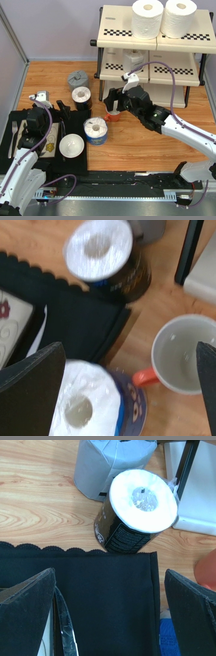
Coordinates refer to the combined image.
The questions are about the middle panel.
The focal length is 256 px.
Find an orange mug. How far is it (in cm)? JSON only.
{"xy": [189, 353], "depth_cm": 34.2}
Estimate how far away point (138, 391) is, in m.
0.336
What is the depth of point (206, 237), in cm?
40.9
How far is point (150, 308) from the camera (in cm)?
40.5
